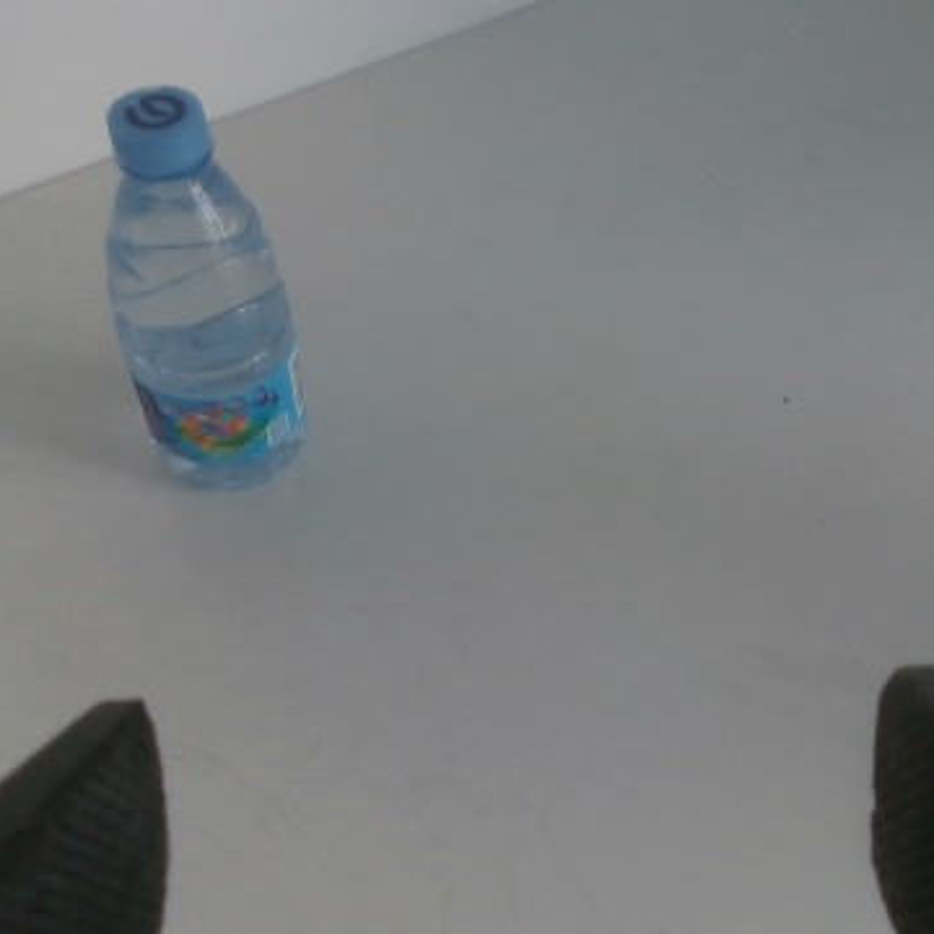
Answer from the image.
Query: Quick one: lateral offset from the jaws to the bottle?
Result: Left 105 mm
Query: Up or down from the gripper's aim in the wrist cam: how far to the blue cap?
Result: Up 41 mm
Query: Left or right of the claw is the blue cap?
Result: Left
